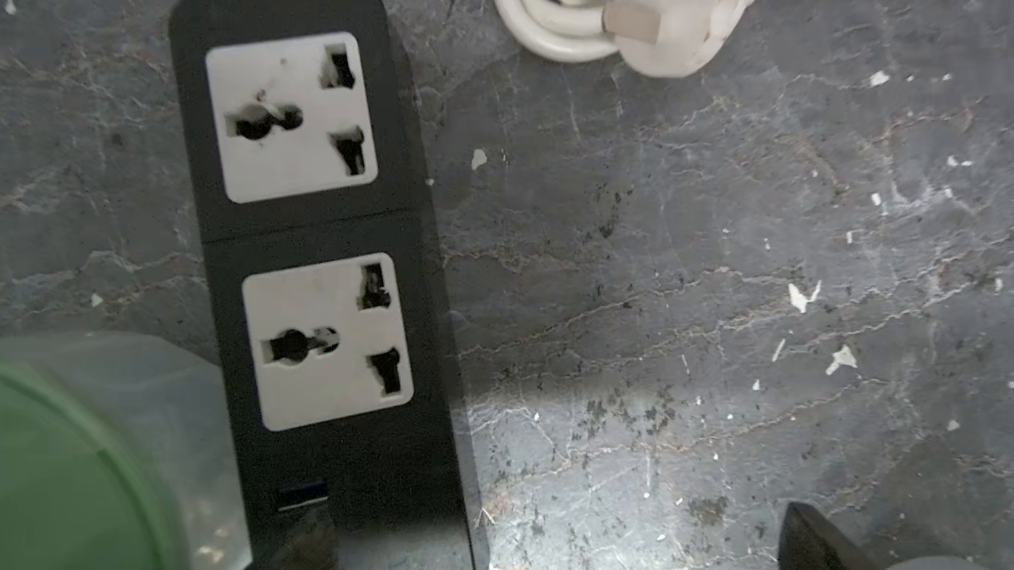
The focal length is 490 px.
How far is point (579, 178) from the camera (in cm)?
15.1
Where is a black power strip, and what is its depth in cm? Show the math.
Pixel: (325, 278)
Edges: (221, 356), (446, 319)
Size in the image = √((446 - 221)² + (356 - 319)²) = 228 px
Real size ≈ 5.0 cm
Distance from the camera = focal length · real size / size in the image = 490 · 5.0 / 228 = 10.7 cm
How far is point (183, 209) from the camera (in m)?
0.137
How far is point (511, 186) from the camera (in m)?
0.149
